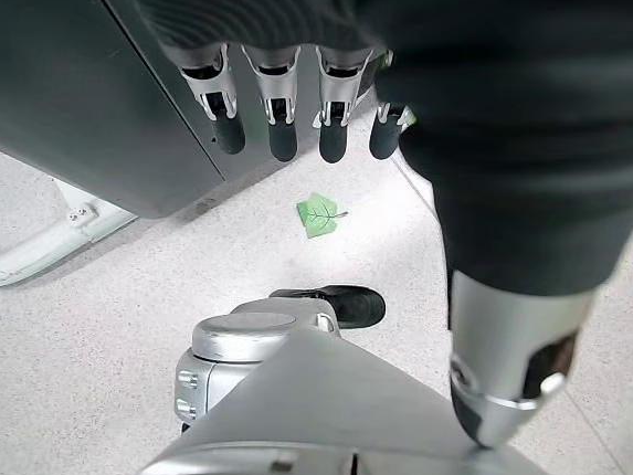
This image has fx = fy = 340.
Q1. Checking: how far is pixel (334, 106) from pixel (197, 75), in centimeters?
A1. 6.0 centimeters

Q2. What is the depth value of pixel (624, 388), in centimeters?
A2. 53.8 centimeters

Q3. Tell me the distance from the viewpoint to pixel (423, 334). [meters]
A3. 0.563 meters

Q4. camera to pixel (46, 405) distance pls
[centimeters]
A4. 54.6 centimeters

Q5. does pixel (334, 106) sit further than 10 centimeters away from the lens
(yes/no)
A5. Yes

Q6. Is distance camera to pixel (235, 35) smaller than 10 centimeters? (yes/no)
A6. Yes

